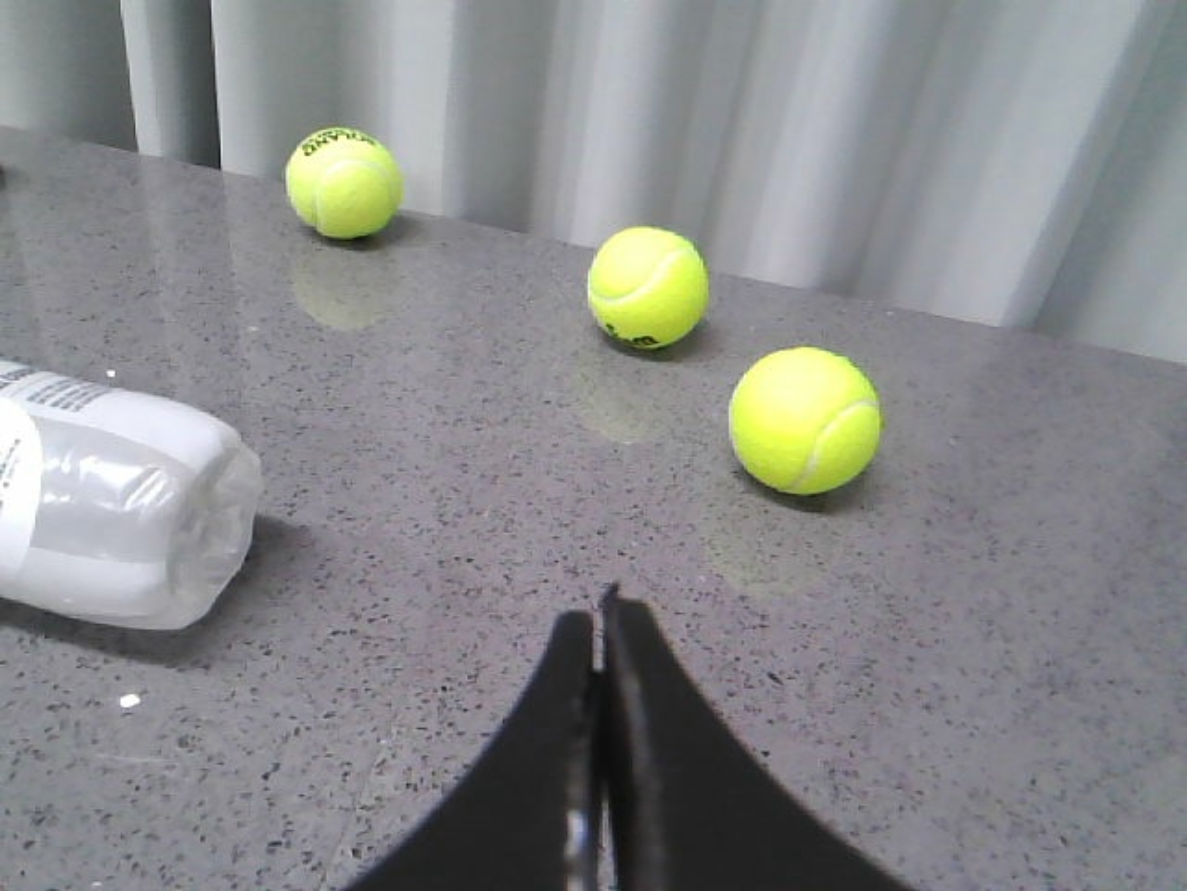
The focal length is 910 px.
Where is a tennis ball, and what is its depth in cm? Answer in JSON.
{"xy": [805, 418], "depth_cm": 39.1}
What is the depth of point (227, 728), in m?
0.282
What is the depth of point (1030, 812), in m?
0.299
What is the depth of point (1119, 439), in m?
0.518
